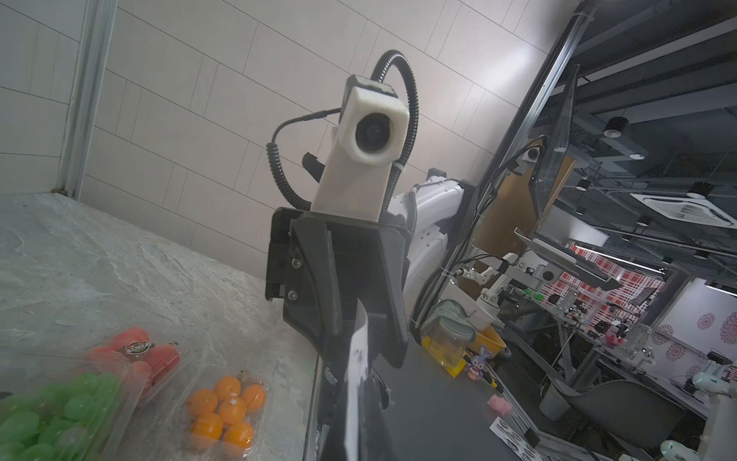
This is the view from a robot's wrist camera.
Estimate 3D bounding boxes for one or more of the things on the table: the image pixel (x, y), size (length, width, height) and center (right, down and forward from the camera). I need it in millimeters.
- clear plastic container: [223, 412]; [107, 106, 31]; [-179, 205, 312] mm

